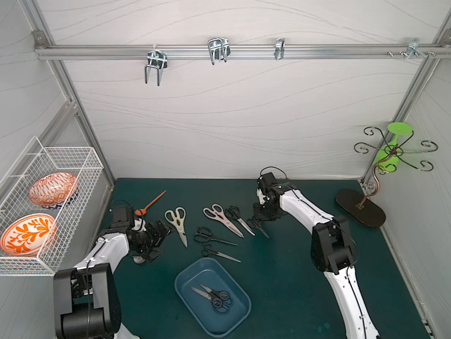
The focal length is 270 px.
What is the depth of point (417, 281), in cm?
95.3
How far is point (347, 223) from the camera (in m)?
0.67
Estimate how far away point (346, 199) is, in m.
1.14
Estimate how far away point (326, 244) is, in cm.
66.0
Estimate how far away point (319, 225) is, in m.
0.67
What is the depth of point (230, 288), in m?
0.90
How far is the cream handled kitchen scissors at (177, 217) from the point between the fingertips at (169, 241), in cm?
18.2
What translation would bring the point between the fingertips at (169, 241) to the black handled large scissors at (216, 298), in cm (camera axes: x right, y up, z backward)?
16.6, -17.8, 5.5
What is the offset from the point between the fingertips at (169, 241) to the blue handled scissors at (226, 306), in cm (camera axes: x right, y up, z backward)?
19.7, -20.2, 6.7
